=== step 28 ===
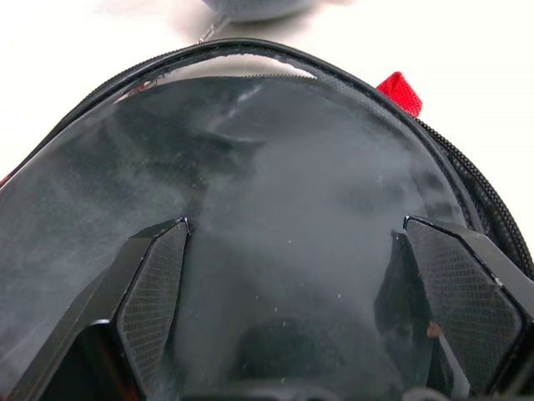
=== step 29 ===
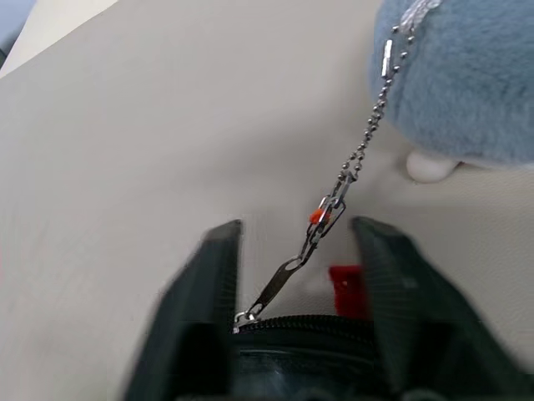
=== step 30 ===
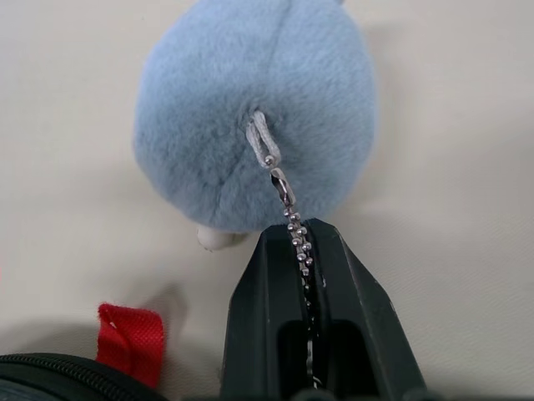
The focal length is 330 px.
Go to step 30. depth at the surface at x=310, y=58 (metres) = 0.085
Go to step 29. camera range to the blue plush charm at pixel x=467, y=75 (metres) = 0.079
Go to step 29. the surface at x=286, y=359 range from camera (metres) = 0.092
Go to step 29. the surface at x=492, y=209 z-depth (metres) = 0.104
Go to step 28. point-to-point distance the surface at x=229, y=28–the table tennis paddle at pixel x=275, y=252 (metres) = 0.131
